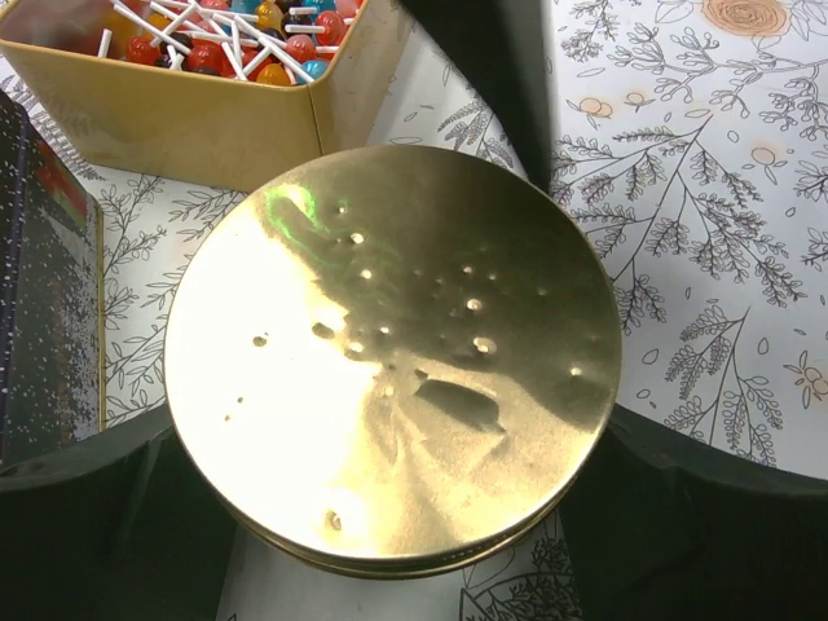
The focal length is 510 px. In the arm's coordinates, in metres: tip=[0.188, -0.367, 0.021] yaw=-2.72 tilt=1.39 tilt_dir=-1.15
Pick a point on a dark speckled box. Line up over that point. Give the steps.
Dark speckled box: pixel (39, 259)
Where the gripper would land: (399, 376)
Error right in the image ~ -0.098 m
Error up in the image ~ 0.022 m
Image right, in the arm's axes = (cos(yaw), sin(yaw)) = (cos(-2.72), sin(-2.72)) = (-0.912, -0.409)
Image up, in the arm's axes = (-sin(yaw), cos(yaw)) = (0.409, -0.912)
Move = error right * image right + error up * image up = -0.098 * (-0.912, -0.409) + 0.022 * (0.409, -0.912) = (0.098, 0.020) m
New position = tip + move = (0.188, -0.367) + (0.098, 0.020) = (0.286, -0.347) m
Distance to move = sqrt(0.098**2 + 0.020**2) = 0.100 m
Lined up before the move (within 0.02 m)? 0.100 >= 0.02, so no
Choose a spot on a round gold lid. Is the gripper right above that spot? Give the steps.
Round gold lid: pixel (390, 364)
Where the gripper would land: (399, 376)
Error right in the image ~ -0.001 m
Error up in the image ~ -0.022 m, after correcting for the viewing angle (in raw pixels, the point is above the landing spot)
Image right, in the arm's axes = (cos(yaw), sin(yaw)) = (cos(-2.72), sin(-2.72)) = (-0.912, -0.409)
Image up, in the arm's axes = (-sin(yaw), cos(yaw)) = (0.409, -0.912)
Move = error right * image right + error up * image up = -0.001 * (-0.912, -0.409) + (-0.022) * (0.409, -0.912) = (-0.008, 0.020) m
New position = tip + move = (0.188, -0.367) + (-0.008, 0.020) = (0.180, -0.347) m
Distance to move = sqrt((-0.008)**2 + 0.020**2) = 0.022 m
Lined up (within 0.02 m)? 0.022 >= 0.02, so no
